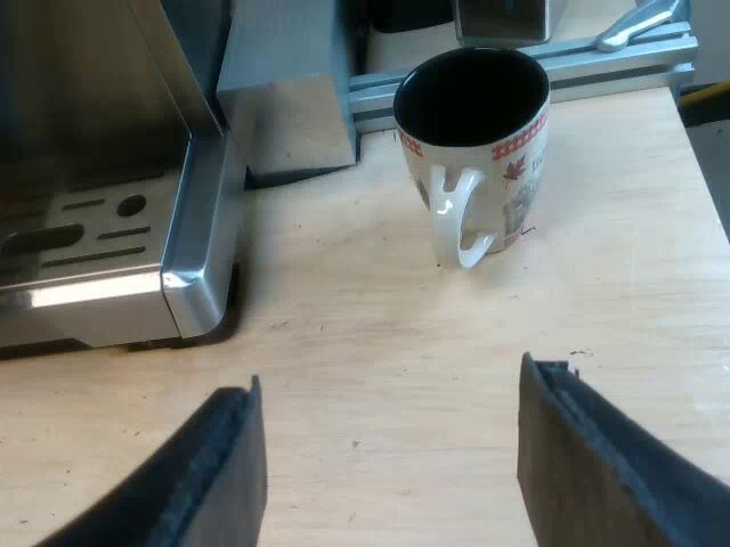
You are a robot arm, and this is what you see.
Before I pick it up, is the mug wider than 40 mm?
Yes
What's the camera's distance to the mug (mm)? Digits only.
342
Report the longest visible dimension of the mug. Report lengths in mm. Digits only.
122
